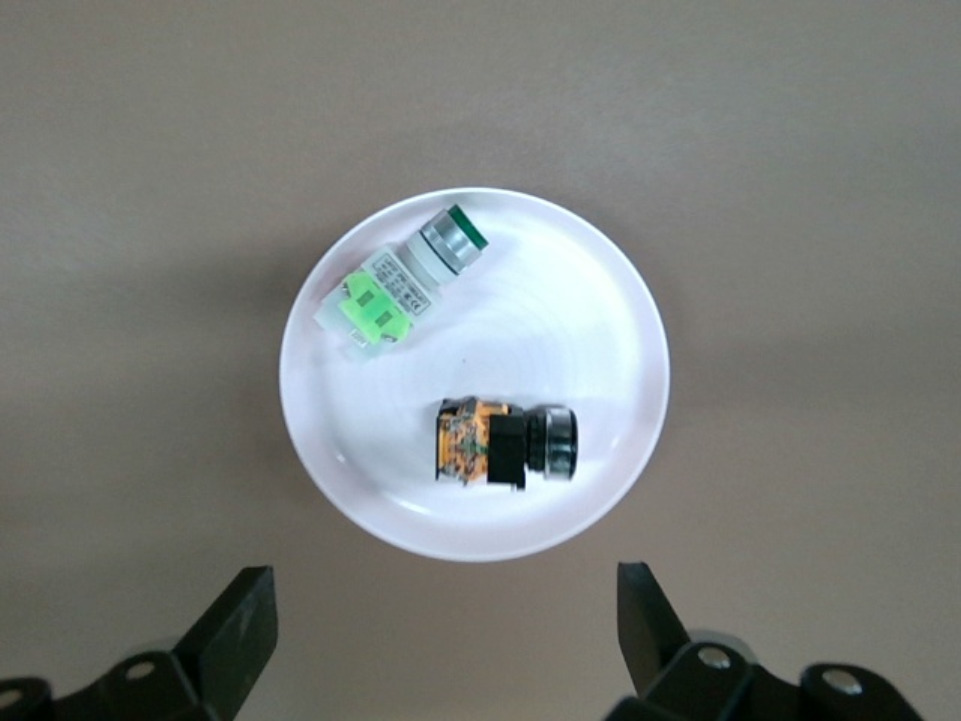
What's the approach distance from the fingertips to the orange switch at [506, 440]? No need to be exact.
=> 11cm
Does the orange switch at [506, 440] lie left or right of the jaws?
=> right
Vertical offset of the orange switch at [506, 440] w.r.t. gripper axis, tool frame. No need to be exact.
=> 1cm up
